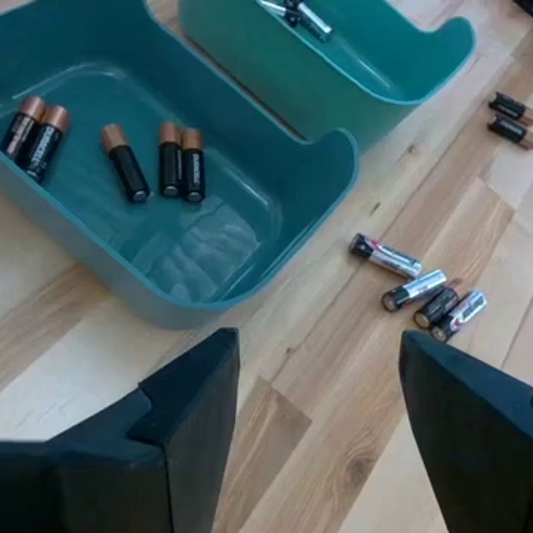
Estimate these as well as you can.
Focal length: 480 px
If the arm reached for the image centre instead of the teal bin located at (184,256), which way would it need to shift to reach the teal bin located at (184,256), left or right?
Left
Which side of the silvery-grey battery located at (409,293) do I nudge, right or left, so it ends up closer to the middle of the image?
Right
